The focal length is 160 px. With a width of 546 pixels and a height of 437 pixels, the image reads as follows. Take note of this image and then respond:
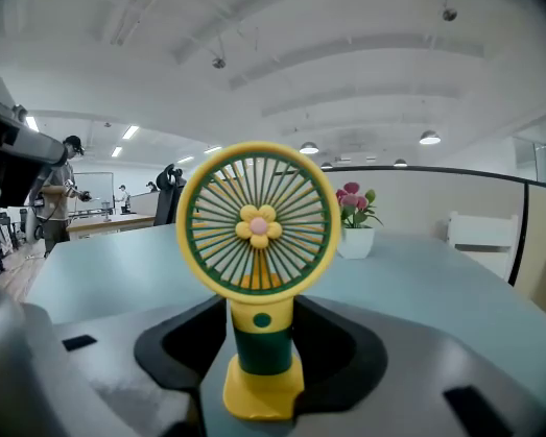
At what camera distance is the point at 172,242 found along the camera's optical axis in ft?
1.426

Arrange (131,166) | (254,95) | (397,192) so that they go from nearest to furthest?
(397,192)
(254,95)
(131,166)

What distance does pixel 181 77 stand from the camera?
205.6 centimetres

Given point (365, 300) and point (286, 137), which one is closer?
point (365, 300)

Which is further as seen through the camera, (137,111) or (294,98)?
(294,98)

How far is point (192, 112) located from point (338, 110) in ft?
12.478

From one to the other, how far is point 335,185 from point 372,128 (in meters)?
5.543

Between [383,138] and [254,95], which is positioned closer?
[254,95]

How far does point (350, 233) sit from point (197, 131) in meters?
3.488

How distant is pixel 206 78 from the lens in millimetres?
2385

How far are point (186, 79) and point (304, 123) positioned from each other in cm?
360.5

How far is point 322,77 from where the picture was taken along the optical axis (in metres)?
2.737

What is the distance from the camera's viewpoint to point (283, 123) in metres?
4.604

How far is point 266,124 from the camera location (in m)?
4.552

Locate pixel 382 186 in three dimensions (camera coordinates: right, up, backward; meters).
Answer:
(0.407, 0.117, -0.516)

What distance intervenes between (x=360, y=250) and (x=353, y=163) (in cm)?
634.1

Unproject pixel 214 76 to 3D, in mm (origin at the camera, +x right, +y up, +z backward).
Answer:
(-1153, 2914, -2411)

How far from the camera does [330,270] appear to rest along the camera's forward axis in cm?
26.7

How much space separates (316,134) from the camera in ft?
16.500

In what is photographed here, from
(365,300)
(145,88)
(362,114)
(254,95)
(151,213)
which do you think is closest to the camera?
(365,300)

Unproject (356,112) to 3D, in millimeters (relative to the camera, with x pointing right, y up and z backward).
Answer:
(2452, 3041, -3750)

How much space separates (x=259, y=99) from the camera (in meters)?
3.511

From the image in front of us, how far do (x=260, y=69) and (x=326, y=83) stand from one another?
1583 mm
